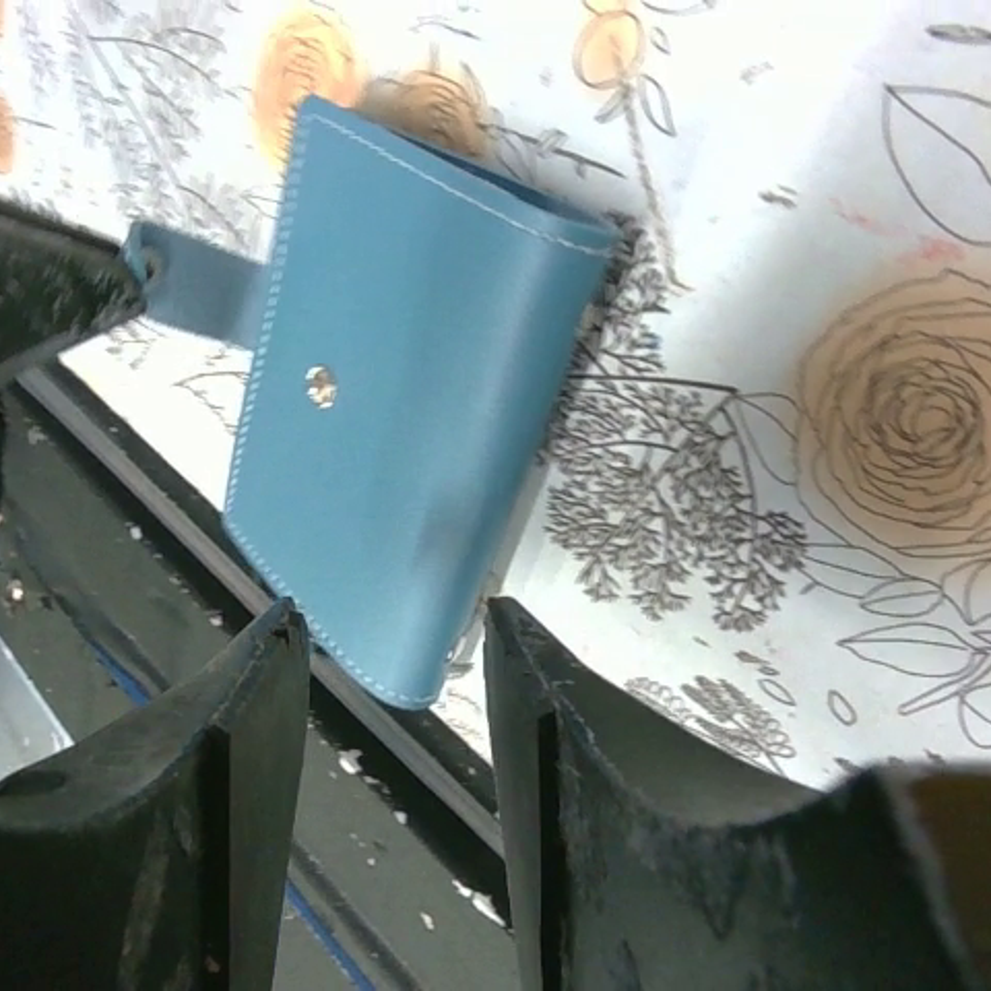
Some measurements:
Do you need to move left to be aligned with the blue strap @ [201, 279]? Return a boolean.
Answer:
true
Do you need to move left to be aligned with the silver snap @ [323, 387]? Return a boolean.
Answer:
true
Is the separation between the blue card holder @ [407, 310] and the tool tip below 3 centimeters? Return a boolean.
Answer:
false
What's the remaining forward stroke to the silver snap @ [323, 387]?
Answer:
Roughly 5.7 centimeters ahead of the tips.
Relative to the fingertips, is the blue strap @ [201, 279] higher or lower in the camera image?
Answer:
In the camera image, the blue strap @ [201, 279] appears higher than the fingertips.
